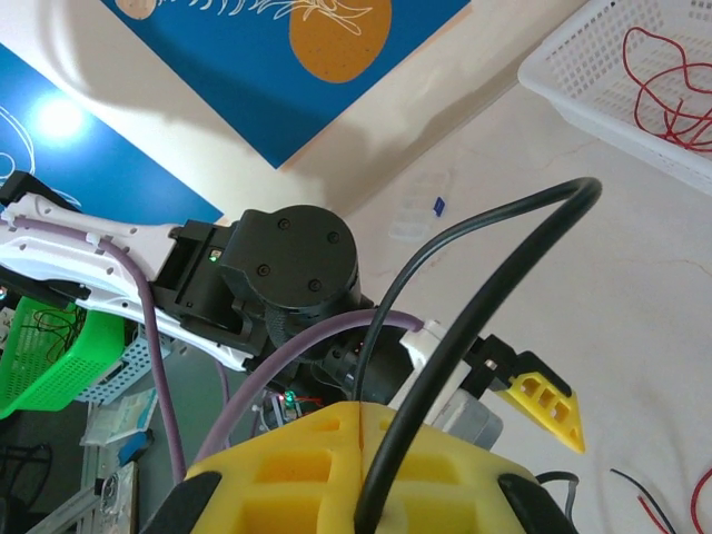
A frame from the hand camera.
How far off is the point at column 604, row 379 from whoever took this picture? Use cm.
Roughly 44.2cm.
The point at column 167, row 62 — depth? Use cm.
Its depth is about 59.7cm.
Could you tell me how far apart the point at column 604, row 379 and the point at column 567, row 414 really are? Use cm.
I get 23.4cm.
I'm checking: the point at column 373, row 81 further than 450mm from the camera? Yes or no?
Yes.
